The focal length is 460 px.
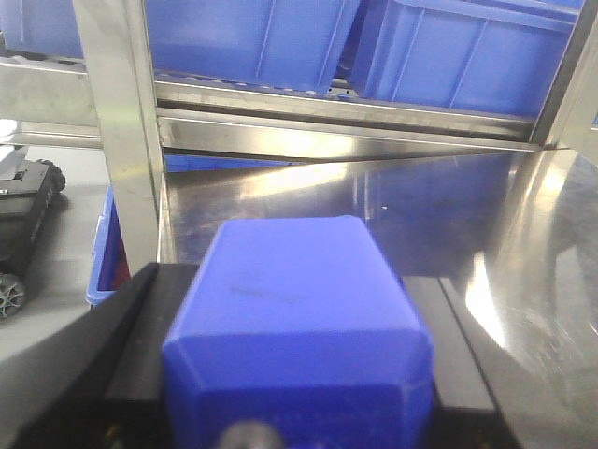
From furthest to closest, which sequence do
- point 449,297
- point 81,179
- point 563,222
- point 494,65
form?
point 81,179 → point 494,65 → point 563,222 → point 449,297

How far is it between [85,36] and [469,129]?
21.12 inches

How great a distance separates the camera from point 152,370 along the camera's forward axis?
8.0 cm

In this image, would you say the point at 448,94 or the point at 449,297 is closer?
the point at 449,297

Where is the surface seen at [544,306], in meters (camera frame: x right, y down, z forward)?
(0.241, 0.098, 0.430)

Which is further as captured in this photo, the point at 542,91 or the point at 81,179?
the point at 81,179

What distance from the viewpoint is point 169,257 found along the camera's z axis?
460 mm

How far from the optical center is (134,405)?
7.4cm

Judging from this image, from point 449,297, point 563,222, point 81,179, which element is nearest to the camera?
point 449,297

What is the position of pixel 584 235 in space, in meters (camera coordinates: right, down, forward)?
(0.341, 0.038, 0.527)

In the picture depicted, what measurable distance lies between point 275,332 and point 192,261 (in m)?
0.398

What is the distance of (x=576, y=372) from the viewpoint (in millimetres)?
372

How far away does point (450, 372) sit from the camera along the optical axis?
0.078m

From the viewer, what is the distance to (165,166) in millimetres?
579

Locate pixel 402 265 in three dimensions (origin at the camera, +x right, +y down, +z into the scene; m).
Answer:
(0.117, 0.064, 0.462)

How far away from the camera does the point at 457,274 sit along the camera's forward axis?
458mm

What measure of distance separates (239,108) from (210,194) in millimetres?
127

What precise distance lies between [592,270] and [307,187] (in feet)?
1.040

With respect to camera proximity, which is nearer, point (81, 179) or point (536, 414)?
point (536, 414)

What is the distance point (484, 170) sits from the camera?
640 millimetres

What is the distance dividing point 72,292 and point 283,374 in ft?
4.595

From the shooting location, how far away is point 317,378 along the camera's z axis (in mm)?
69

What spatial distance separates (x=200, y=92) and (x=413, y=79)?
0.306m
